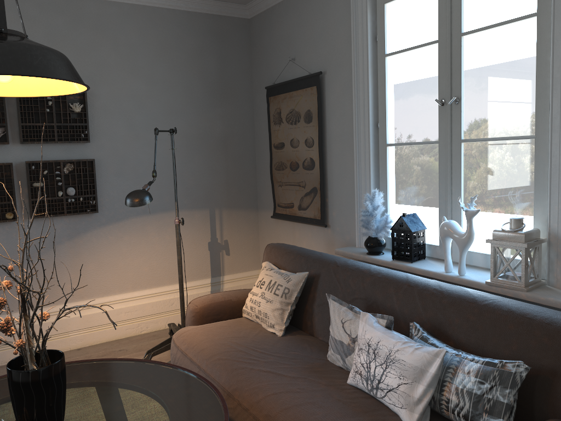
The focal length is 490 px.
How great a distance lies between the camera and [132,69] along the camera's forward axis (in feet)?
12.7

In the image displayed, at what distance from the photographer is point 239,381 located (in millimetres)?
2193

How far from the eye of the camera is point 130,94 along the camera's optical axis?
3.86 meters

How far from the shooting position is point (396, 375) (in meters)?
1.80

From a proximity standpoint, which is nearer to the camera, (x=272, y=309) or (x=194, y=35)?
(x=272, y=309)

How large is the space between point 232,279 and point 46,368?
9.35 ft

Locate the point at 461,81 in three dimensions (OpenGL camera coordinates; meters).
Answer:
(0.97, 0.67, -2.60)

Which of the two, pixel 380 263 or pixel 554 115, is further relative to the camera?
pixel 380 263

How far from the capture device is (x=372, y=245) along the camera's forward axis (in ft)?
9.88

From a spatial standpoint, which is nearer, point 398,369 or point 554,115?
point 398,369

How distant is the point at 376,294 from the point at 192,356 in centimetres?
103

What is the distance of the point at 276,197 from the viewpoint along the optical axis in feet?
13.8

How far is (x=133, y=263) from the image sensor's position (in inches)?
156

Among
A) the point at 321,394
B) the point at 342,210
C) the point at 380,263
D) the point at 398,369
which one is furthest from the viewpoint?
the point at 342,210

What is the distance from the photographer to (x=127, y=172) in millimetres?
3896

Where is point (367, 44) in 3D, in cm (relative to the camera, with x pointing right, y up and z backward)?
(56, 104, -311)

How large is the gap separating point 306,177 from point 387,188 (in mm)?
798

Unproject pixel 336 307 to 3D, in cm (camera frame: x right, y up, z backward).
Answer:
(26, -47, -229)

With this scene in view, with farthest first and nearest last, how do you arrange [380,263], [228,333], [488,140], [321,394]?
1. [380,263]
2. [228,333]
3. [488,140]
4. [321,394]

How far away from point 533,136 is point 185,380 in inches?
75.9

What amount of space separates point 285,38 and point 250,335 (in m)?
2.42

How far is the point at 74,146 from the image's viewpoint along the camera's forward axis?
12.0 ft

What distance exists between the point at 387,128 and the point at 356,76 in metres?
0.41
